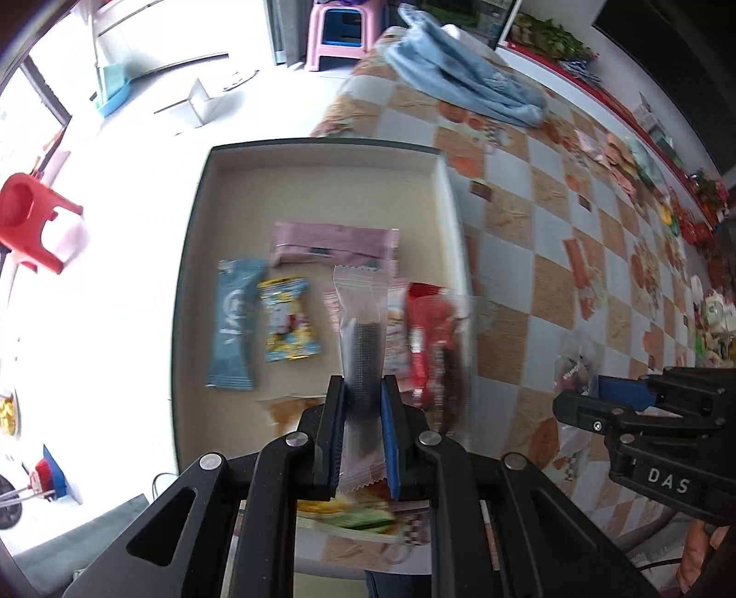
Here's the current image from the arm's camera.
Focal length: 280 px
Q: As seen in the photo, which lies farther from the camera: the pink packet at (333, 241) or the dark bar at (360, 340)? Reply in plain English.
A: The pink packet is deeper.
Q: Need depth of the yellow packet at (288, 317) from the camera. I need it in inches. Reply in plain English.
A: About 8.0 inches.
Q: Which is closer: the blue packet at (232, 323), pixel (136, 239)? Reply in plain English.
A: The blue packet at (232, 323) is in front.
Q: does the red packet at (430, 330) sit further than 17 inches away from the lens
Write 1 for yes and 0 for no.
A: 0
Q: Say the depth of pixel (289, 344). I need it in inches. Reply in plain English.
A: Roughly 7.9 inches from the viewpoint.
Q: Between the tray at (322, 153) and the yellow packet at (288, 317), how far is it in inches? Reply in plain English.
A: It's about 5.8 inches.
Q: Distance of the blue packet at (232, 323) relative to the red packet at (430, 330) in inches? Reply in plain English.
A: Around 5.5 inches, point to point.
